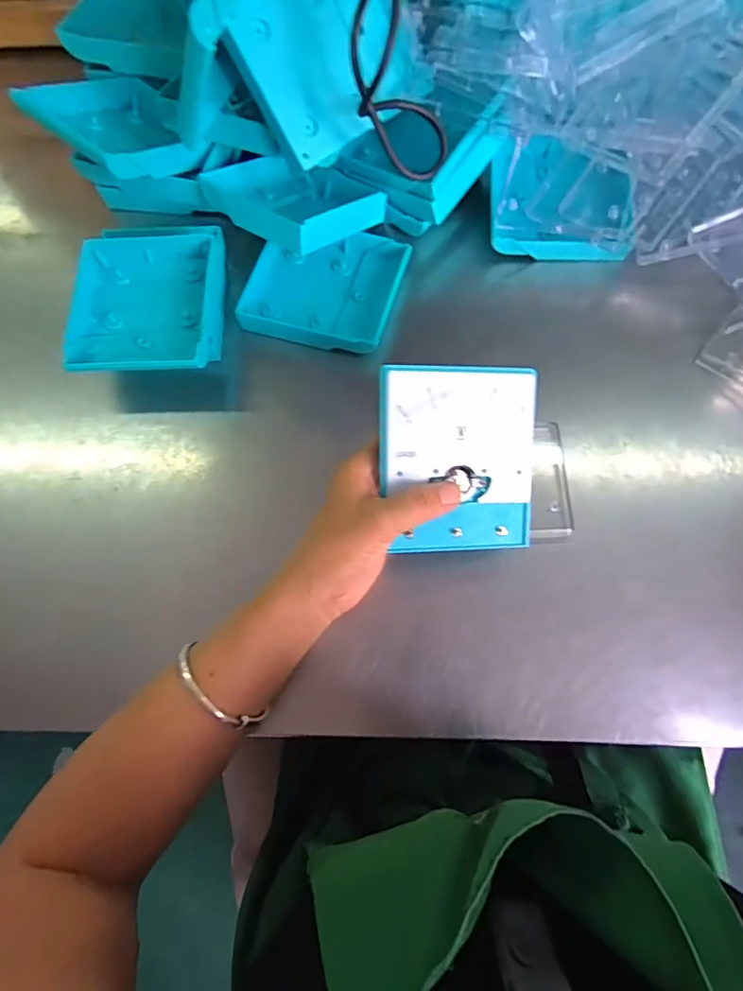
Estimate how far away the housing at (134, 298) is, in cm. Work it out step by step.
Edge pixels: (70, 299), (224, 299)
True span ≈ 12.0 cm
Apparent span = 224 − 70 = 154 px
Focal length ≈ 530 px
Depth = focal length × true span ÷ apparent span = 530 × 12.0 ÷ 154 = 41.3 cm
